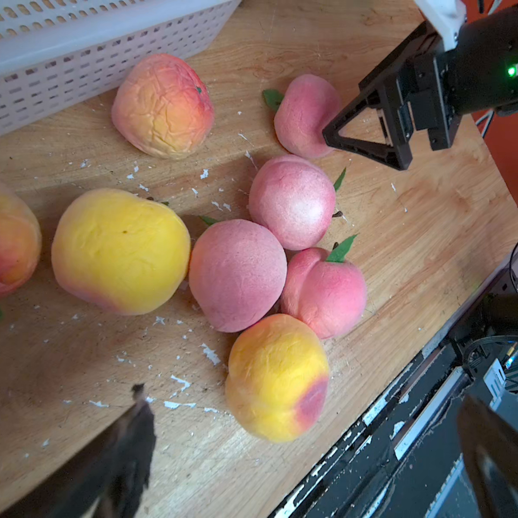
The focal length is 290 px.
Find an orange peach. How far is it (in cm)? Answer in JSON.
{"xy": [162, 108], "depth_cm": 20.6}
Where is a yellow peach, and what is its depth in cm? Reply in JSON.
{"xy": [122, 240], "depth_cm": 16.7}
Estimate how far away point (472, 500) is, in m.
0.079
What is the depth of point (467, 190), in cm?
48.2
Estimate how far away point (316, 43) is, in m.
0.393
